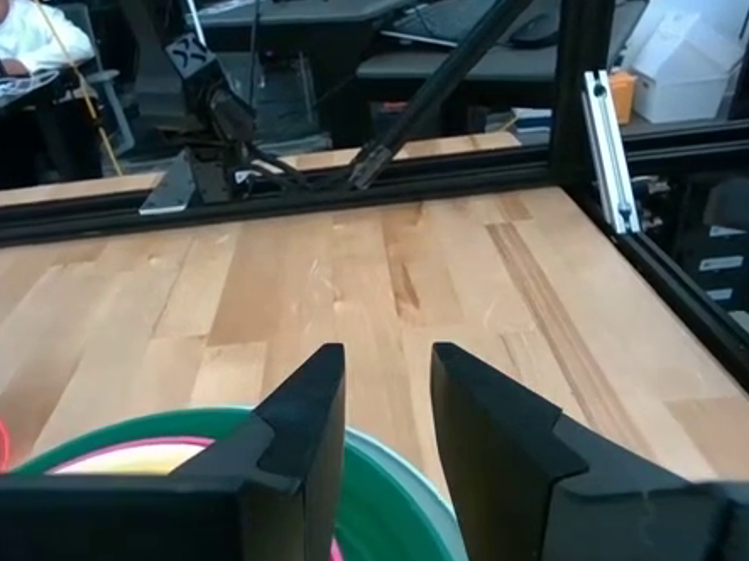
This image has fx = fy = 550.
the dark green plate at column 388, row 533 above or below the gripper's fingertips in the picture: Below
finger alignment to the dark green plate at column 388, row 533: Right: 12 mm and down: 127 mm
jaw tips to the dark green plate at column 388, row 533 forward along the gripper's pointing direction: 81 mm
